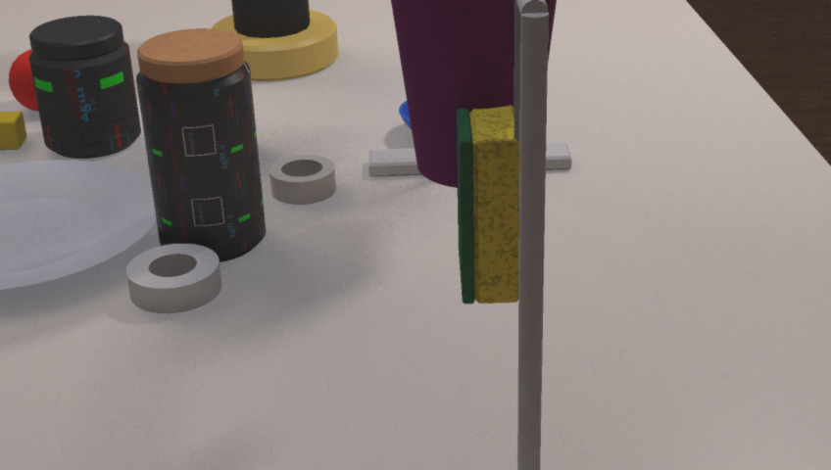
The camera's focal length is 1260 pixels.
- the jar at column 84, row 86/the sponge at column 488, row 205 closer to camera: the sponge
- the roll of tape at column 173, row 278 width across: 2.3 in
